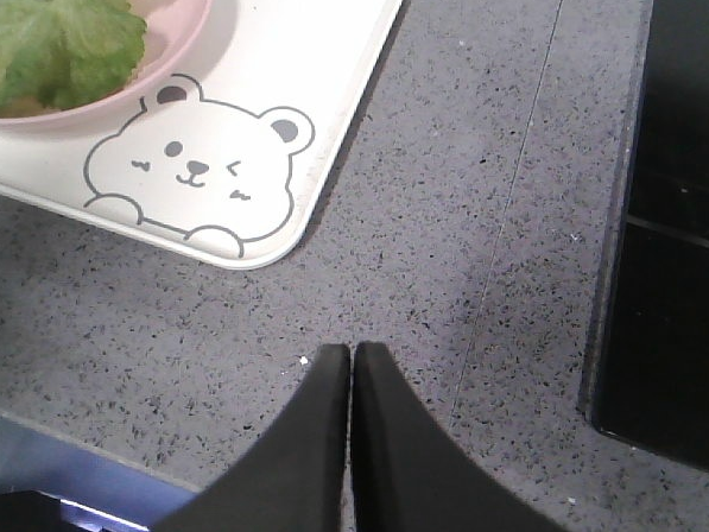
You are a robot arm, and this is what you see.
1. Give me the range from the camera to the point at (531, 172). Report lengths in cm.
32.9 centimetres
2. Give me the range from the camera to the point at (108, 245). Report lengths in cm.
29.5 centimetres
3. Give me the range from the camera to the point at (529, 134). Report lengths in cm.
34.1 centimetres
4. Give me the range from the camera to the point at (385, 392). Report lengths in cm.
9.5 centimetres
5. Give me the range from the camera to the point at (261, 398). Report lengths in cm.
26.5 centimetres
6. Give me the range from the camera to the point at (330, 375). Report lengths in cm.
10.0 centimetres
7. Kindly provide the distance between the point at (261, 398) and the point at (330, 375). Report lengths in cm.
17.4 centimetres
